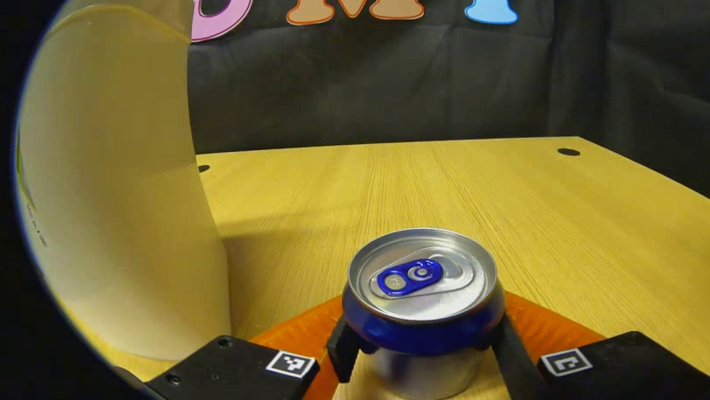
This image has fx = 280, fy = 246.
Query: Depth of the spot at (366, 165) from the viewer in centimetres?
Result: 52.5 cm.
Query: what's the real distance the spot at (206, 183) to the spot at (644, 244)
Report lengths in centimetres.
Result: 70.6 cm.
Query: How far into the scene is the spot at (477, 95), counting from the camera in centimetres?
Result: 62.8 cm.
